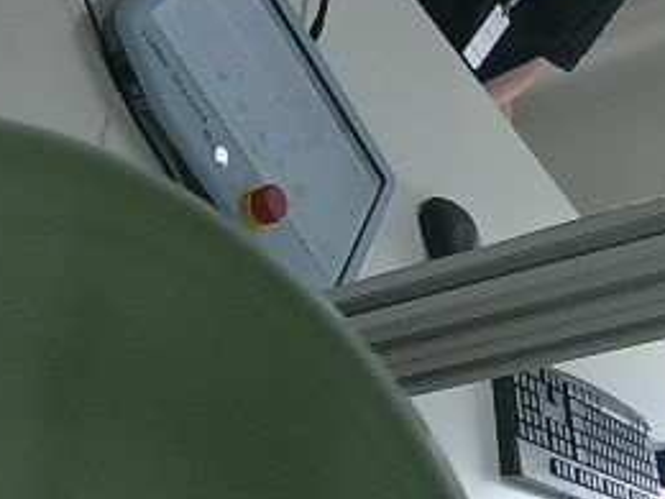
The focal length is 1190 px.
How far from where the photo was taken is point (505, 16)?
1633 millimetres

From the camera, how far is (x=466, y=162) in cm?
134.0

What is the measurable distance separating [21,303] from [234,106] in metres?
0.731

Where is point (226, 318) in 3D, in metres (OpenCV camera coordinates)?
(-0.016, 0.011, 0.191)

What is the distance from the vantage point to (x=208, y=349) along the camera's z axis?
0.632 feet

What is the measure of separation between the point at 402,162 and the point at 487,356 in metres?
0.686

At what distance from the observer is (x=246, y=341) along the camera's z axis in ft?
0.624

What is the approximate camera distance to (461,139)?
4.406ft

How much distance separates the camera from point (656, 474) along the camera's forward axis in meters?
1.560

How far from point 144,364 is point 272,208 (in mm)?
687

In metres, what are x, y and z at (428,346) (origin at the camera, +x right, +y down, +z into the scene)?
(0.043, 0.043, 0.528)

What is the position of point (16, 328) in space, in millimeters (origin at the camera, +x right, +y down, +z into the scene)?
(-50, 12, 197)

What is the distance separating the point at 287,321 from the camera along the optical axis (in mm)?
187

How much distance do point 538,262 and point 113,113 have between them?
42.9 centimetres

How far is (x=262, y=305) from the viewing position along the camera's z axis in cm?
18.8

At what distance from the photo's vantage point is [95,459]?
0.651 feet
